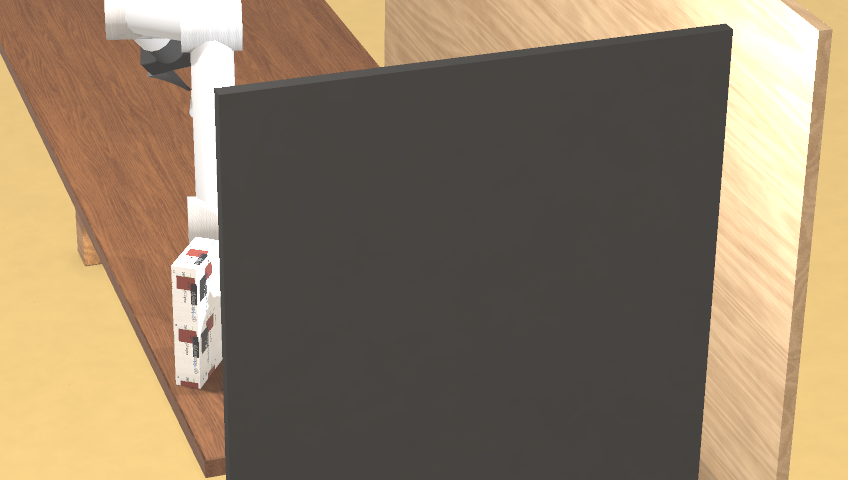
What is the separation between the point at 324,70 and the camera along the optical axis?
4295 millimetres

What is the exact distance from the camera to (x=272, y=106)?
108.91 inches

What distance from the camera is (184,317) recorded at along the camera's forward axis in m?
3.272

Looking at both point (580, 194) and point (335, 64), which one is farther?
point (335, 64)

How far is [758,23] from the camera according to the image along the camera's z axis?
3.335 m

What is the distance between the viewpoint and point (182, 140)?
4029mm

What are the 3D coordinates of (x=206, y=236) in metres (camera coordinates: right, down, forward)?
(-0.309, -0.005, 3.418)

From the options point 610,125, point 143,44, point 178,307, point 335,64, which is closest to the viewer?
point 610,125

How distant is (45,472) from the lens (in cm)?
461.9

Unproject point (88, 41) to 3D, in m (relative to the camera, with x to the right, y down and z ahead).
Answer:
(-0.613, -0.363, 4.399)

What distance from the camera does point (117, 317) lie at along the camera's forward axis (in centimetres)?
515.8

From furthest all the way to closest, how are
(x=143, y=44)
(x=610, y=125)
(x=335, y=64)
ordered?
(x=335, y=64) → (x=143, y=44) → (x=610, y=125)

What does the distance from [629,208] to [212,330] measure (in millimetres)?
663

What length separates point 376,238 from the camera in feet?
9.489

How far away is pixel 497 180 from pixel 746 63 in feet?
2.054

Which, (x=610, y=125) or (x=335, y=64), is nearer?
(x=610, y=125)

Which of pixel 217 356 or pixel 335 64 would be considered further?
pixel 335 64

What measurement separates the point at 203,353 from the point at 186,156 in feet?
2.406

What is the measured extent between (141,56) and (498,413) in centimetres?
100.4

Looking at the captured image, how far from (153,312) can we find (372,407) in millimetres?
613

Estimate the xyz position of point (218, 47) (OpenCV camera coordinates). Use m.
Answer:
(-0.291, -0.273, 3.412)

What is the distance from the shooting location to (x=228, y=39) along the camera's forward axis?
3411 millimetres

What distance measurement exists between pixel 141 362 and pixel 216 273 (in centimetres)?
171.9
